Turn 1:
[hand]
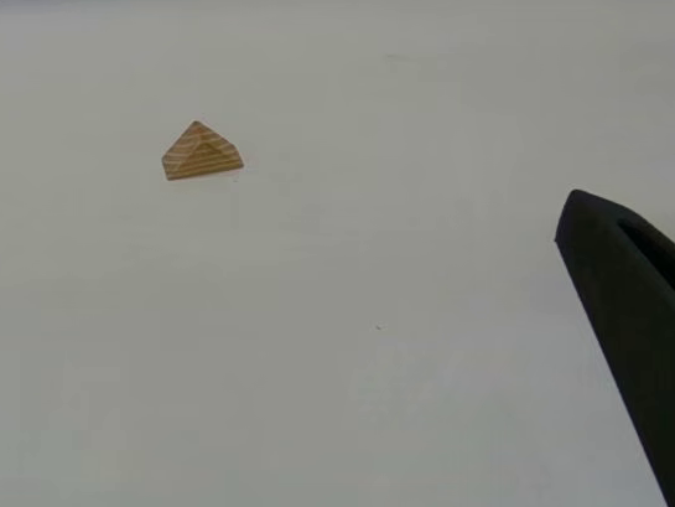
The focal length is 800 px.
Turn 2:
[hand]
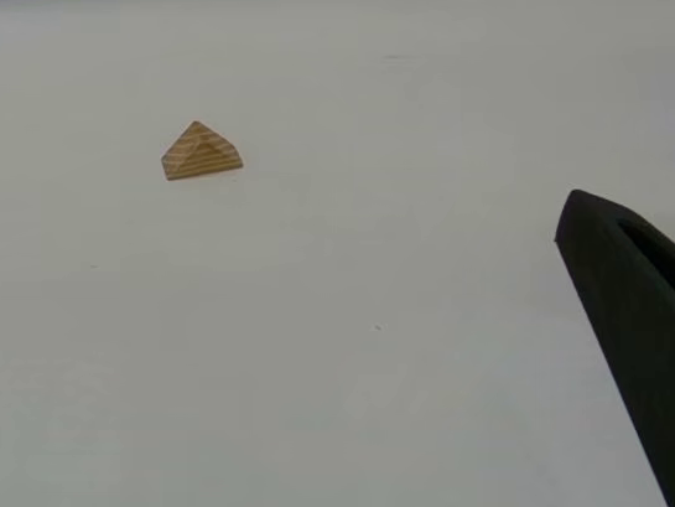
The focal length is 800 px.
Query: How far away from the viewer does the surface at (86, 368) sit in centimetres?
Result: The surface at (86, 368) sits 37.0 cm from the camera.
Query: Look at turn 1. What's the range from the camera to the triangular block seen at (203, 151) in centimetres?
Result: Measured from the camera, the triangular block seen at (203, 151) is 48.7 cm away.
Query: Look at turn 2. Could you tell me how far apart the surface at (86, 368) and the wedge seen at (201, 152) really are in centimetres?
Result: In the real scene, the surface at (86, 368) and the wedge seen at (201, 152) are separated by 16.8 cm, point to point.
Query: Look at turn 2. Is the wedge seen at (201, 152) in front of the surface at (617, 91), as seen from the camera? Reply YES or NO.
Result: YES.
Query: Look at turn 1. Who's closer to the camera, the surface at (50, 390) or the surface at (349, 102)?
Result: The nearer to the camera, of the surface at (50, 390) and the surface at (349, 102), is the surface at (50, 390).
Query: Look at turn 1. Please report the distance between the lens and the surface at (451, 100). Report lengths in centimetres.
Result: The camera is separated from the surface at (451, 100) by 56.7 cm.
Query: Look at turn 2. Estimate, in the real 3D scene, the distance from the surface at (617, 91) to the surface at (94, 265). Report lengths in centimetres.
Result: distance from the surface at (617, 91) to the surface at (94, 265) is roughly 38.1 cm
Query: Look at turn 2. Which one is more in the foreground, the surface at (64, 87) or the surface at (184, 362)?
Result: Between the surface at (64, 87) and the surface at (184, 362), the lens is nearest to the surface at (184, 362).
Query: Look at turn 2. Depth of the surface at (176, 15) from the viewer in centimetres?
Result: The camera sees the surface at (176, 15) at a depth of 65.7 cm.
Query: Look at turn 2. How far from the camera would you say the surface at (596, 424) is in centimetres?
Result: Relative to the camera, the surface at (596, 424) sits at a depth of 36.9 cm.
